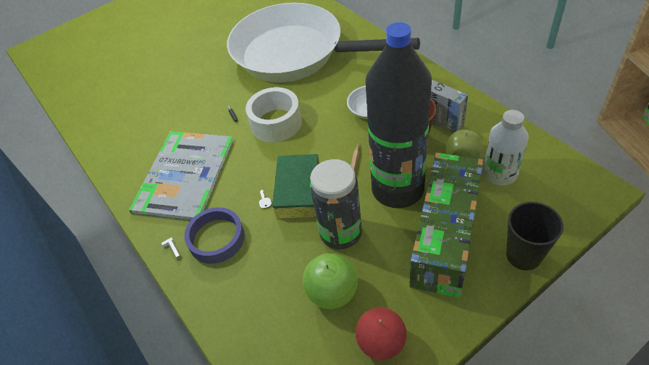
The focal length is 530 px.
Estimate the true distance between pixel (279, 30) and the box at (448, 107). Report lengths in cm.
I get 47.3 centimeters.
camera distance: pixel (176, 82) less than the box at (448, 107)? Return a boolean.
false
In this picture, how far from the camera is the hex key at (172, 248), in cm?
Its depth is about 84.9 centimeters.
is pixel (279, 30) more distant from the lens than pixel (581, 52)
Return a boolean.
false
